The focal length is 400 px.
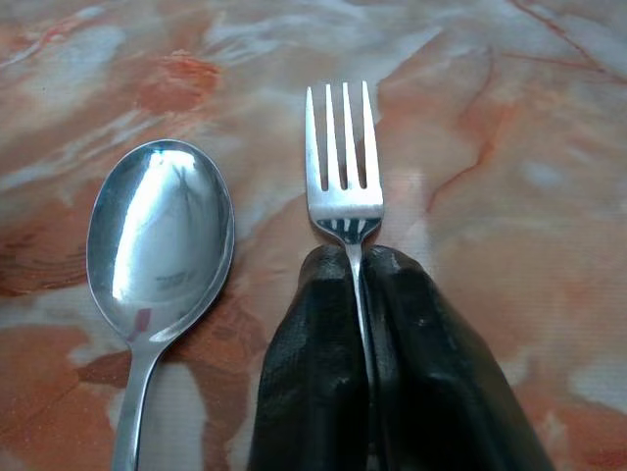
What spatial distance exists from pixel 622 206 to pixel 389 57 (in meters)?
0.102

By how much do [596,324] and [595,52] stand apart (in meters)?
0.127

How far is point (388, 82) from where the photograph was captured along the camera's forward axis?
156 millimetres

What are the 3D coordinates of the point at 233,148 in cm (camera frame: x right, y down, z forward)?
(-2.7, -3.0, 13.9)

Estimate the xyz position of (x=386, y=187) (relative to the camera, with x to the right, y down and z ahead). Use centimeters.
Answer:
(2.3, -1.5, 12.4)

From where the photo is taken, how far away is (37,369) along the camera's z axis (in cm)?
10.0

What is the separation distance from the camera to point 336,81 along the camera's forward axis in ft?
0.518

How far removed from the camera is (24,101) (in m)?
0.163

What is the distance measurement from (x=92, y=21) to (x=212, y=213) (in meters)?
0.161

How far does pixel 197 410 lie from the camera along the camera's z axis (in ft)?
0.293

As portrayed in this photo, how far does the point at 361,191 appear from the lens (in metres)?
0.126

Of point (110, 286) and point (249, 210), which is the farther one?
point (249, 210)

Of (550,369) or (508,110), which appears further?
(508,110)

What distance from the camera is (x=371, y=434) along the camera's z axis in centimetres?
7.5

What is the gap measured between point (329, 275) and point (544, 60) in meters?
0.140

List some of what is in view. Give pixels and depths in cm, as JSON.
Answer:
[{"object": "silver fork", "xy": [345, 203], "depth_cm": 12.2}]

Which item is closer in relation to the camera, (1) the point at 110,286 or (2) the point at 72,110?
(1) the point at 110,286

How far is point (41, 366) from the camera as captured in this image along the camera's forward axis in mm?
100
